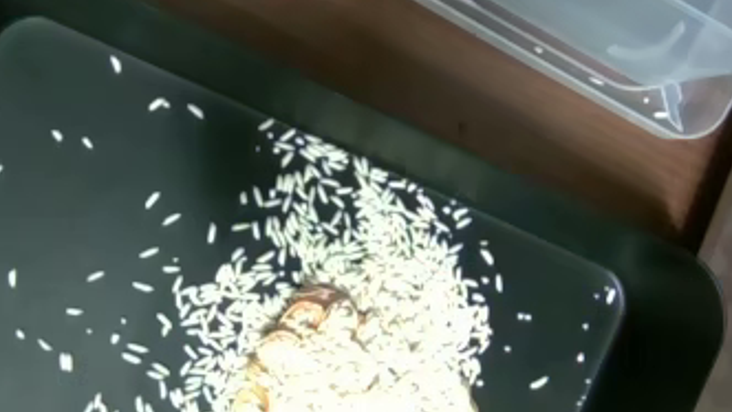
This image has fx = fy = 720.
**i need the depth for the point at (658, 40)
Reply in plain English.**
Looking through the camera, the point at (658, 40) is about 10.8 in away.

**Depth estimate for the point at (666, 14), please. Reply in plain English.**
From where the picture was taken, the point at (666, 14) is about 10.7 in away.

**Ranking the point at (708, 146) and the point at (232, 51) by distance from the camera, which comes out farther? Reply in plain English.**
Out of the point at (708, 146) and the point at (232, 51), the one further from the camera is the point at (708, 146).

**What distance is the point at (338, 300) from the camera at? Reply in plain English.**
The z-distance from the camera to the point at (338, 300) is 9.9 in.

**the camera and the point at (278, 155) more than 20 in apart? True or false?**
False

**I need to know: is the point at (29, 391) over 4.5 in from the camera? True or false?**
True

